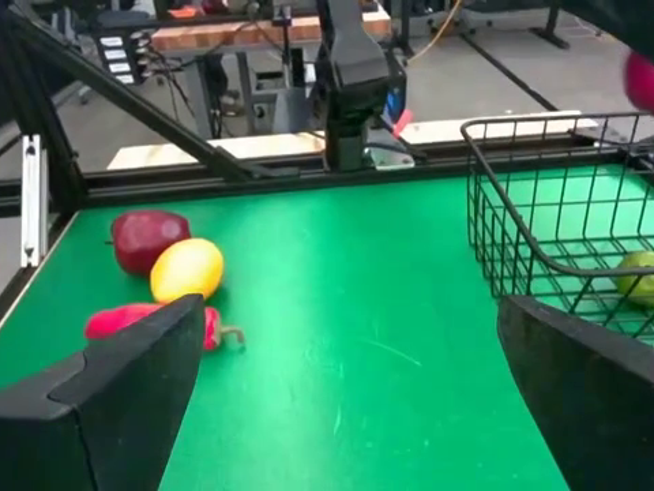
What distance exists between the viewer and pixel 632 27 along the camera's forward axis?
249 millimetres

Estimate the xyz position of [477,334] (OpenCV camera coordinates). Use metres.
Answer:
(0.125, 0.074, 0.371)

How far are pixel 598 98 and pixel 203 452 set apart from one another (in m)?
3.144

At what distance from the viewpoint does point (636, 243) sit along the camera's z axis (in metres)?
0.448

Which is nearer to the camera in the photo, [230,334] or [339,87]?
[230,334]

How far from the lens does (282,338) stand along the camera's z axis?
14.92 inches

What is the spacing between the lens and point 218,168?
1.824 feet

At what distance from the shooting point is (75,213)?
0.557 metres

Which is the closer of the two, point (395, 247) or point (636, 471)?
point (636, 471)

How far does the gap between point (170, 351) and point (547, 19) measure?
4.893m

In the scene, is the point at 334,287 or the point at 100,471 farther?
the point at 334,287

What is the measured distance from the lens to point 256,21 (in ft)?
4.546

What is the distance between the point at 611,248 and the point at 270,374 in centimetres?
35.8

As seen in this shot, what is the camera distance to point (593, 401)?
0.264 feet

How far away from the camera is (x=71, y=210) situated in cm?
56.1

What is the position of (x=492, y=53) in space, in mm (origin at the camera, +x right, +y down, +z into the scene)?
(1332, -1544, 3551)

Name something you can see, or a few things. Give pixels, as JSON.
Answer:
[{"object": "green fruit", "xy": [650, 281]}]

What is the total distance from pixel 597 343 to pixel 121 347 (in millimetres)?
85
